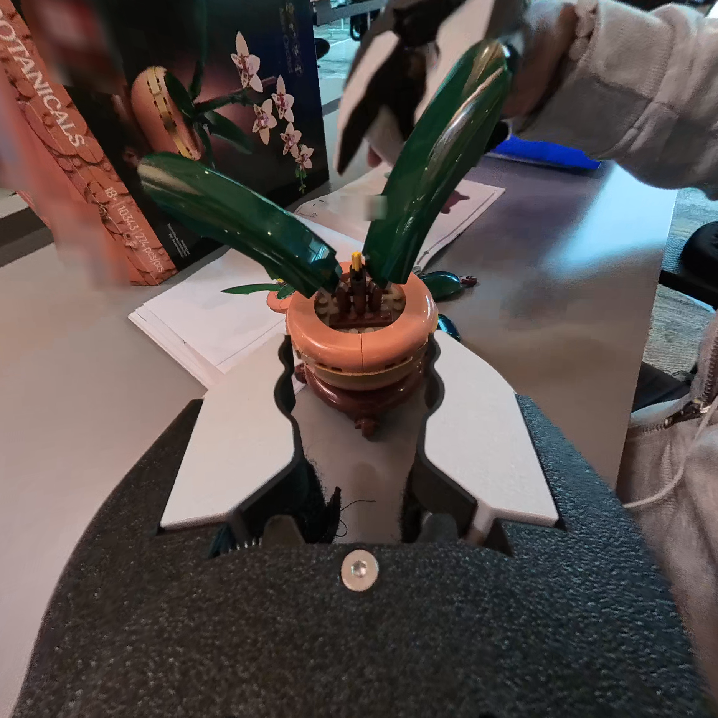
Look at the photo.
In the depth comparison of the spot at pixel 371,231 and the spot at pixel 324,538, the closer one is the spot at pixel 371,231.
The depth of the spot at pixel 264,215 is 125mm.
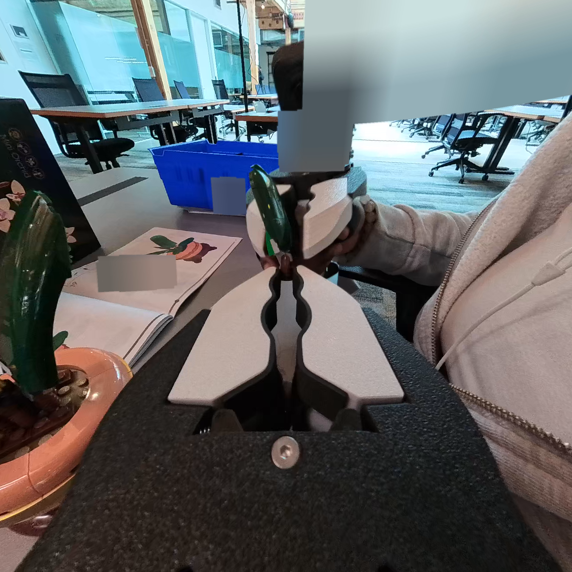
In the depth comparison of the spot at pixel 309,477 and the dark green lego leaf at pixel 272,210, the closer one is the spot at pixel 309,477.
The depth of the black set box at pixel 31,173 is 285mm.
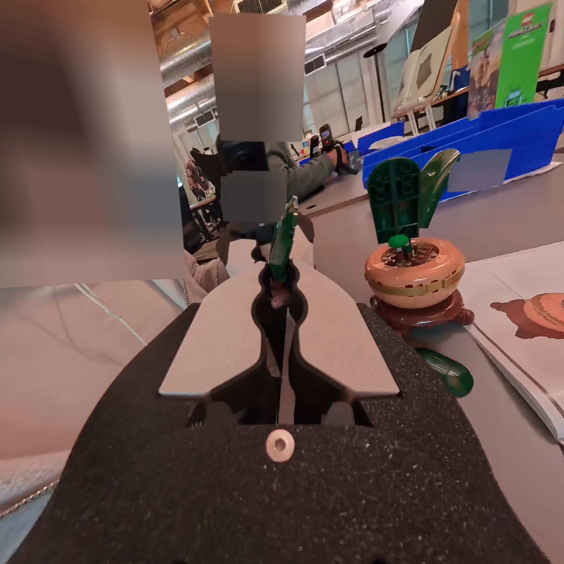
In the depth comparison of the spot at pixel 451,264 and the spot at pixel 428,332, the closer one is the spot at pixel 451,264.
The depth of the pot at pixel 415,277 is 192mm.
